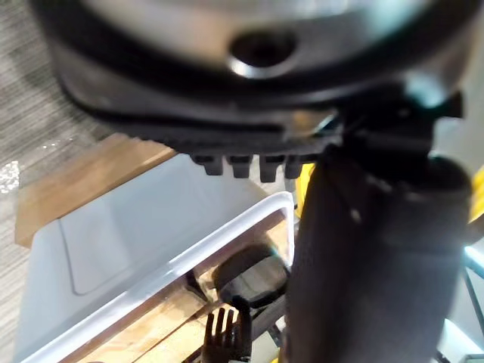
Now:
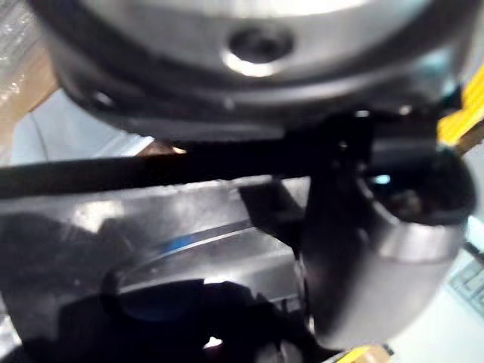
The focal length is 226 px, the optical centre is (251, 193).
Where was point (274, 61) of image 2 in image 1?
moved
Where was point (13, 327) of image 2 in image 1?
out of view
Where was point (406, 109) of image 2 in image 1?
moved
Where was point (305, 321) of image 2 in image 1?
out of view
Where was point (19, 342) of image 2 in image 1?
out of view
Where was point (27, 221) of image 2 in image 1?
out of view
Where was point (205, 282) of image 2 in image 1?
out of view
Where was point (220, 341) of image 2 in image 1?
out of view
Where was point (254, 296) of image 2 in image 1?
out of view
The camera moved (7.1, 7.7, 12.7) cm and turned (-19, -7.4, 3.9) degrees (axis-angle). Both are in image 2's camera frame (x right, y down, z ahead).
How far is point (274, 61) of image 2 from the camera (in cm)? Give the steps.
Same point in image 1: it moved, so can't triangulate
Depth by eye ≈ 4.8 cm
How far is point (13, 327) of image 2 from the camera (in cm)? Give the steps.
Same point in image 1: out of view, so can't triangulate
Depth by eye ≈ 7.6 cm
